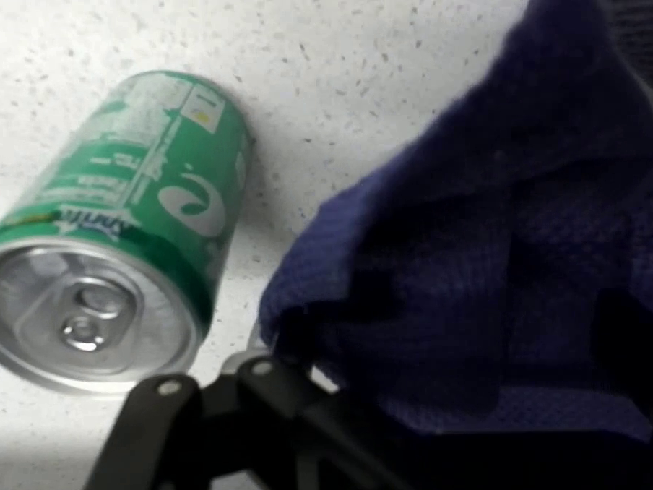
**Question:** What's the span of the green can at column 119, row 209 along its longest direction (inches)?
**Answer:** The maximum extent of the green can at column 119, row 209 is roughly 4.2in.

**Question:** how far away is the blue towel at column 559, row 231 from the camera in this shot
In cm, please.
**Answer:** From the lens, the blue towel at column 559, row 231 is about 15.4cm away.

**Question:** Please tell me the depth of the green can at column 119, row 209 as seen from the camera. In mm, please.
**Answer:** The green can at column 119, row 209 lies at roughly 121mm from the camera.

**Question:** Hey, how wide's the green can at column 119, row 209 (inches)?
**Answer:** Width-wise, the green can at column 119, row 209 comes in at 2.2in.

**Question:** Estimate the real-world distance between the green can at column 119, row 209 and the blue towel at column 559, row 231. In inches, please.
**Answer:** Straight-line distance, the green can at column 119, row 209 to the blue towel at column 559, row 231: 4.6in.

